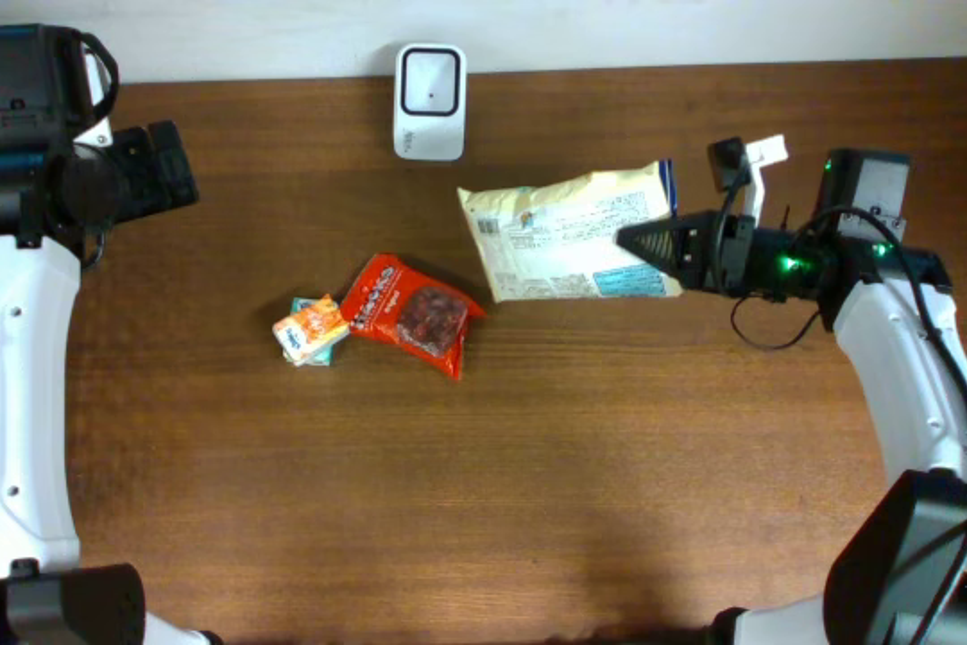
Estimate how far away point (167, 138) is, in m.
0.649
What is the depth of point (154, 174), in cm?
62.7
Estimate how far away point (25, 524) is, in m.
0.404
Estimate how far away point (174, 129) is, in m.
0.649
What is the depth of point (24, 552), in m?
0.399
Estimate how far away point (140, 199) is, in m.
0.629
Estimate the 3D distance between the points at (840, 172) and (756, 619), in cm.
36.5
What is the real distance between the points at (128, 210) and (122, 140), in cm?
5.2
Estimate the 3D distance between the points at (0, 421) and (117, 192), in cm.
22.1
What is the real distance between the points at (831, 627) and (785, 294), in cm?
28.6
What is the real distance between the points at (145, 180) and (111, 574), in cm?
30.5
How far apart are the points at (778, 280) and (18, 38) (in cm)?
57.7
